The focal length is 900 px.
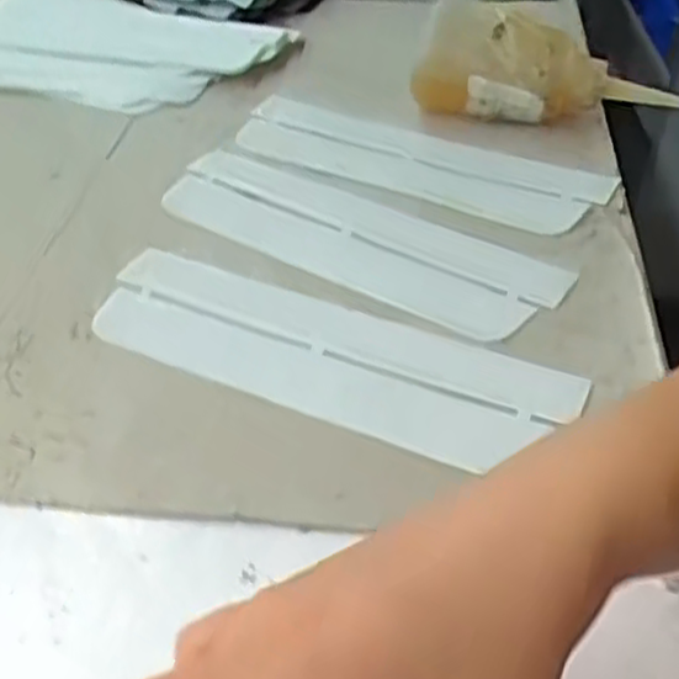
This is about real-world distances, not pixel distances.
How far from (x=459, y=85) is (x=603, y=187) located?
11.4cm

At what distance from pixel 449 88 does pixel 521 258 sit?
15.7 centimetres

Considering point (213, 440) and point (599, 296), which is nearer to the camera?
point (213, 440)

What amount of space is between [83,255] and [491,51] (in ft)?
0.891

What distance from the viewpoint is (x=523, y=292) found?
17.40 inches

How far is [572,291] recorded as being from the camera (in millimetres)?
440

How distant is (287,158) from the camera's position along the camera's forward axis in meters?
0.539

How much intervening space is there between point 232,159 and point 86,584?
0.292m

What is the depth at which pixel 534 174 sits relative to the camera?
0.524 m

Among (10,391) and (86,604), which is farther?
(10,391)

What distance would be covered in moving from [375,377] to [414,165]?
7.18 inches

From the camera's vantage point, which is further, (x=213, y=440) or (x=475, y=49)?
(x=475, y=49)

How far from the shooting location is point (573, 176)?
1.710ft

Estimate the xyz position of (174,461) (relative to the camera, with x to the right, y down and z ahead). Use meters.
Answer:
(-0.066, 0.049, 0.360)

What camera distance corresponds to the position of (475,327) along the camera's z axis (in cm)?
43.1

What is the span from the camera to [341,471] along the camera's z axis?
35.8cm

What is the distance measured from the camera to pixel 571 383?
39.5 cm

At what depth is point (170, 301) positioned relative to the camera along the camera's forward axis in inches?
17.27

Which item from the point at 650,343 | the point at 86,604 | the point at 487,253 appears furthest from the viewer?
the point at 487,253

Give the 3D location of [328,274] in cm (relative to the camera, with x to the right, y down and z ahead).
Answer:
(-0.6, -3.3, 46.0)

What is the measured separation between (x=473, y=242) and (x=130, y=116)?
0.252m

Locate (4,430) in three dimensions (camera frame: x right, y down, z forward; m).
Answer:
(-0.141, 0.038, 0.376)

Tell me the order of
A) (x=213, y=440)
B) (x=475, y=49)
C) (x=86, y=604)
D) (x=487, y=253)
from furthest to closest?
(x=475, y=49), (x=487, y=253), (x=213, y=440), (x=86, y=604)
